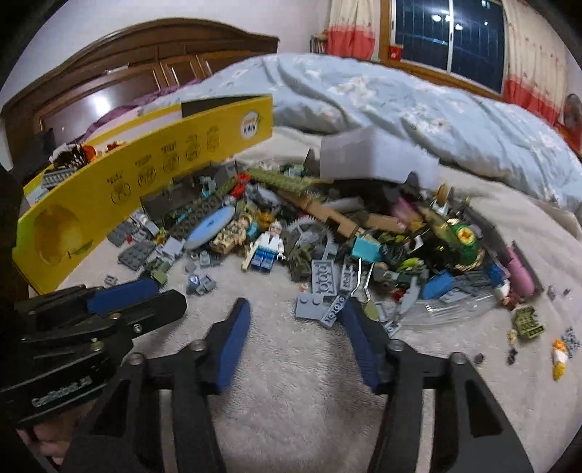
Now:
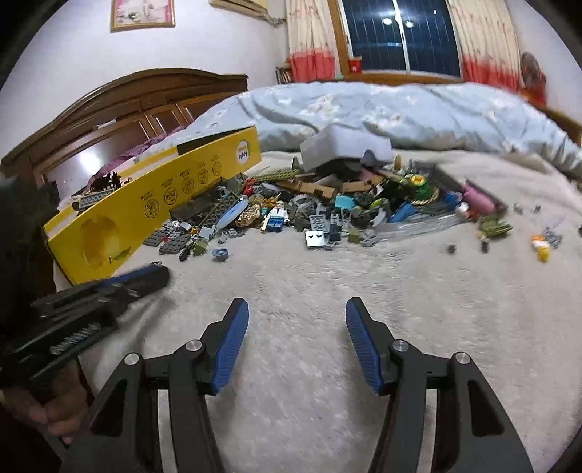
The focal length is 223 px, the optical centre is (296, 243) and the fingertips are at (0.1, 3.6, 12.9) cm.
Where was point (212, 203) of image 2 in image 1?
[193, 199]
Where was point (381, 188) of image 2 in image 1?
[420, 242]
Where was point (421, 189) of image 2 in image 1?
[466, 251]
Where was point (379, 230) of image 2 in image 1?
[406, 315]
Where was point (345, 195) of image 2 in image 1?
[369, 237]
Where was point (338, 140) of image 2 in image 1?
[377, 154]
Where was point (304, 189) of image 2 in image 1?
[314, 210]
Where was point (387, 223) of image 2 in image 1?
[416, 302]
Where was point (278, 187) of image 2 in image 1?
[279, 198]
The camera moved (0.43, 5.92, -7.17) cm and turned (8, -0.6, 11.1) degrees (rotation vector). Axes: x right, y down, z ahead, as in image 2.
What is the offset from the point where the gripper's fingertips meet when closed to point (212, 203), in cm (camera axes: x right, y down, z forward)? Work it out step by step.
In image 1: (193, 199)
Lens distortion: small
Without the rotation = (193, 199) rotated by (-8, 0.6, -11.1) degrees = (194, 251)
Shift in y = 251 - 203 = 48 px
Pixels from centre = 251 - 243 = 8 px
Depth = (focal length · move down - pixels from centre · move ahead) / shift = (223 · 5.92 - 8 · (-7.17)) / 48 = (1320.16 - (-57.36)) / 48 = 1377.52 / 48 = 28.7 cm
Right of the camera ≈ -11.5 cm
Down from the camera ≈ -5.5 cm
Offset = (right, down, depth) - fingertips = (-11.5, -5.5, 28.7) - (0.1, 3.6, 12.9) = (-11.6, -9.1, 15.8) cm
Is that point where the fingertips would close? no
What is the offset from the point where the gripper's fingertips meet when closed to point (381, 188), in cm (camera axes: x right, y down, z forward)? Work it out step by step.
In image 1: (420, 242)
Lens distortion: large, but it has little effect on this depth
Without the rotation = (420, 242) rotated by (-8, 0.6, -11.1) degrees = (424, 249)
Shift in y = 249 - 188 = 61 px
Pixels from centre = 249 - 243 = 6 px
Depth = (focal length · move down - pixels from centre · move ahead) / shift = (223 · 5.92 - 6 · (-7.17)) / 61 = (1320.16 - (-43.02)) / 61 = 1363.18 / 61 = 22.3 cm
Right of the camera ≈ 9.2 cm
Down from the camera ≈ -5.9 cm
Offset = (right, down, depth) - fingertips = (9.2, -5.9, 22.3) - (0.1, 3.6, 12.9) = (9.1, -9.5, 9.4) cm
Is that point where the fingertips would close? no
